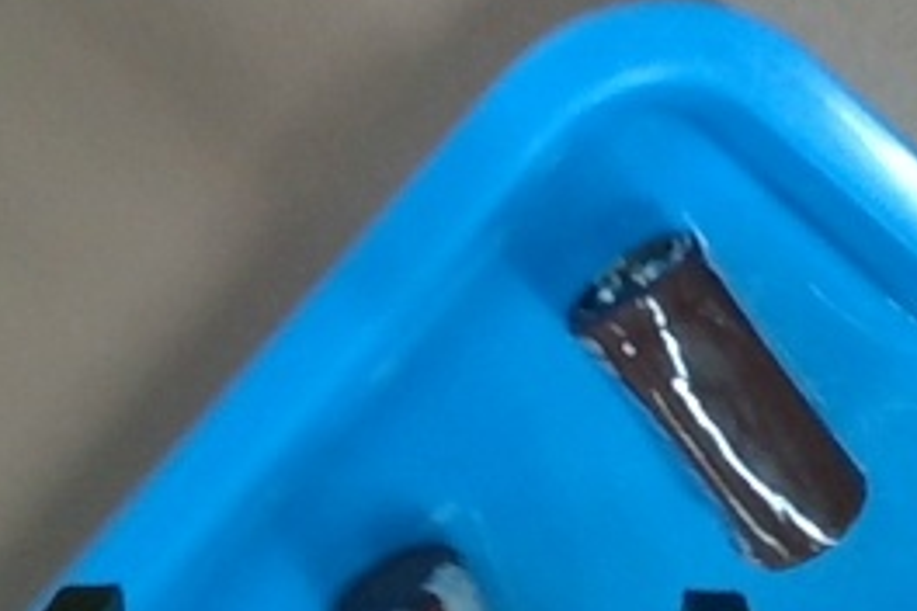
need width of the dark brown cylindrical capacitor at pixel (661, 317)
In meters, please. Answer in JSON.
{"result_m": 0.024}

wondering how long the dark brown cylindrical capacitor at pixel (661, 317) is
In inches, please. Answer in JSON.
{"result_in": 2.6}

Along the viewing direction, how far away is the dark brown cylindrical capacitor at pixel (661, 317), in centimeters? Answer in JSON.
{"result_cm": 24.5}

